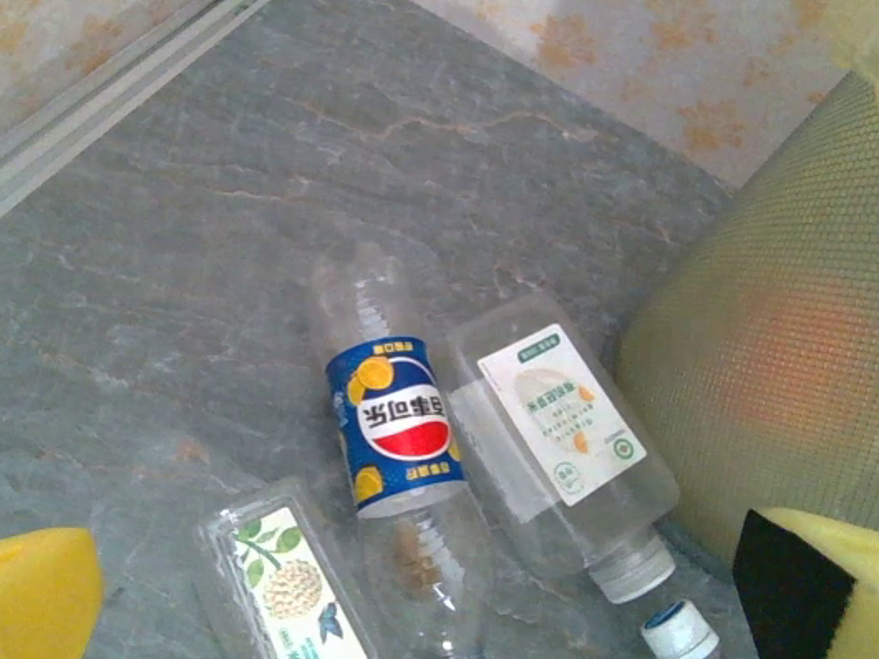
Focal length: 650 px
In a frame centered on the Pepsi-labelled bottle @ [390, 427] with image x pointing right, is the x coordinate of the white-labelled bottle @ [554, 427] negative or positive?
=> positive
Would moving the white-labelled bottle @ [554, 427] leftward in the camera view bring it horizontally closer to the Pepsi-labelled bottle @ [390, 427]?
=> yes
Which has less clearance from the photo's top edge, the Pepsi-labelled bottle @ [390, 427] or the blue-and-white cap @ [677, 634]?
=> the Pepsi-labelled bottle
